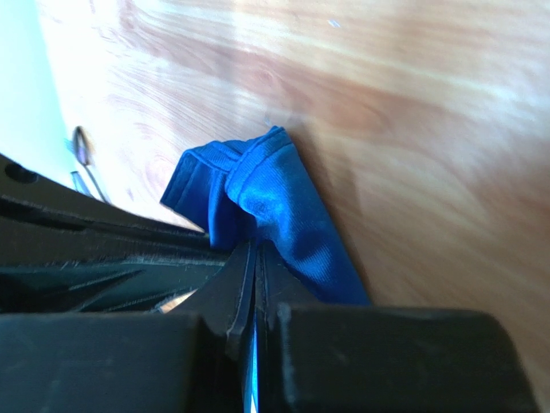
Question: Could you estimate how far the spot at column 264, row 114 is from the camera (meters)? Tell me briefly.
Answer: Somewhere near 0.14 metres.

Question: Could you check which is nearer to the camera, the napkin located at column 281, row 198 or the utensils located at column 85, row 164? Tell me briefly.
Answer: I'd say the napkin.

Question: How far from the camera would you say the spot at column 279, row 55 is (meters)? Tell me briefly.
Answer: Roughly 0.12 metres from the viewpoint.

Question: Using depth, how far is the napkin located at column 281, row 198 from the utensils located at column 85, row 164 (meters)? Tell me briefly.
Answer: Roughly 0.47 metres in a straight line.

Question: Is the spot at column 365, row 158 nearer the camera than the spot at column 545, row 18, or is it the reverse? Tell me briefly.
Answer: Should be the spot at column 545, row 18.

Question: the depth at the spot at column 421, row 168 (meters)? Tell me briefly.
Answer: That's 0.09 metres.

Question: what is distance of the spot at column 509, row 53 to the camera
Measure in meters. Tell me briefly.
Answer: Approximately 0.07 metres.

